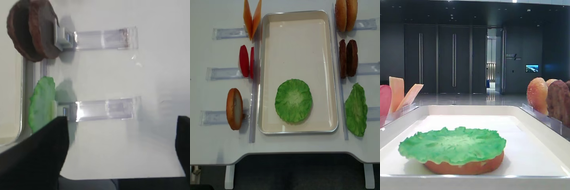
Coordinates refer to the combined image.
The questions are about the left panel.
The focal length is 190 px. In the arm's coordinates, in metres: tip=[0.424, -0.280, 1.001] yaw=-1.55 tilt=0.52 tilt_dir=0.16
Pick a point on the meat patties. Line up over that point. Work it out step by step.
Meat patties: pixel (32, 29)
Spot straight below the gripper: (130, 119)
Gap right in the picture: about -0.131 m
Gap up in the picture: about 0.123 m
Picture right, in the arm's axes = (cos(yaw), sin(yaw)) = (cos(-1.55), sin(-1.55)) = (0.021, -1.000)
Picture up, in the arm's axes = (-sin(yaw), cos(yaw)) = (1.000, 0.021)
Move = gap right * picture right + gap up * picture up = -0.131 * (0.021, -1.000) + 0.123 * (1.000, 0.021) = (0.120, 0.134) m
New position = tip + move = (0.424, -0.280) + (0.120, 0.134) = (0.544, -0.146) m
Distance to move = sqrt(0.120^2 + 0.134^2) = 0.180 m
Lined up to begin with (within 0.02 m)? 0.180 >= 0.02, so no
